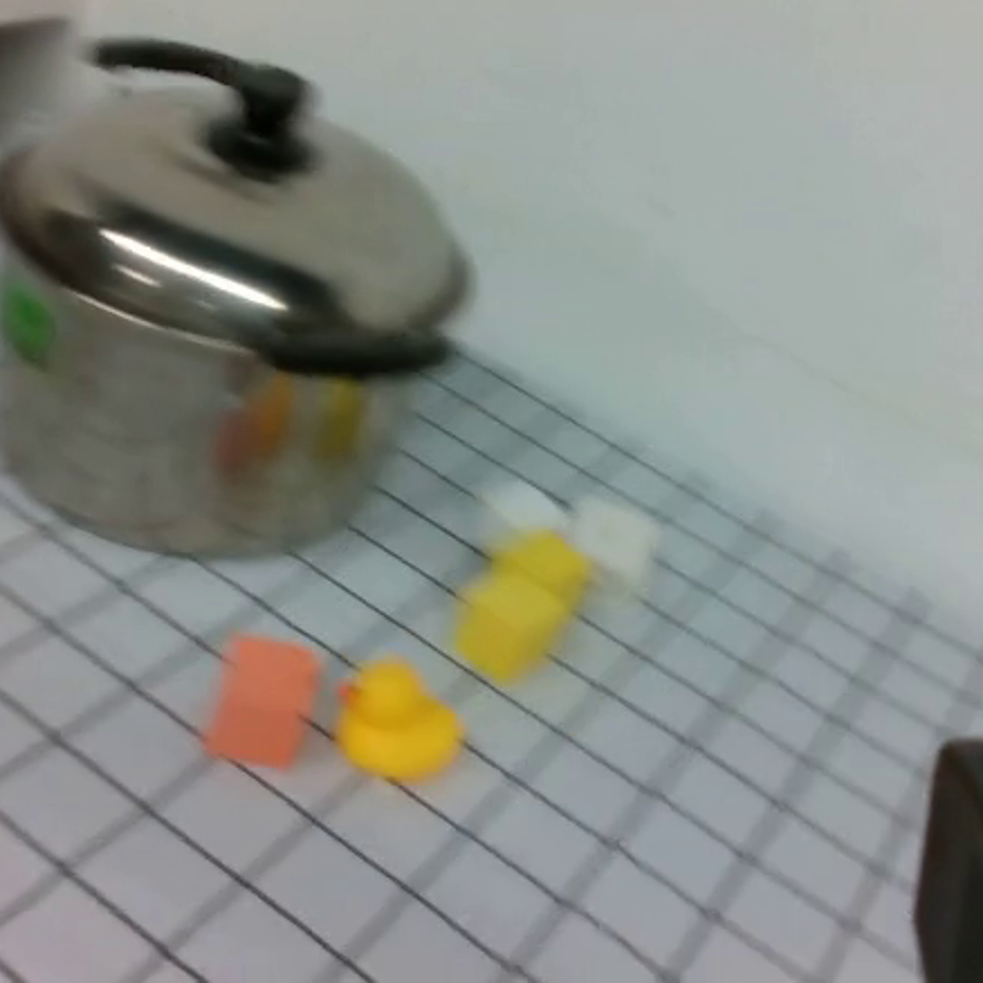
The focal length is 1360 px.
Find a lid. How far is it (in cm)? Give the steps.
Position in the image: (214, 214)
Endpoints: (32, 148), (462, 261)
Span in pixels = sqrt((462 - 32)**2 + (261 - 148)**2) = 445 px
Physical span ~ 19.6 cm
Depth = focal length * physical span / span in pixels = 1360 * 19.6 / 445 = 59.9 cm
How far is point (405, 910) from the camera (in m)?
0.501
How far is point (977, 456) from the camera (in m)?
0.744
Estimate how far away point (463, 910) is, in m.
0.508
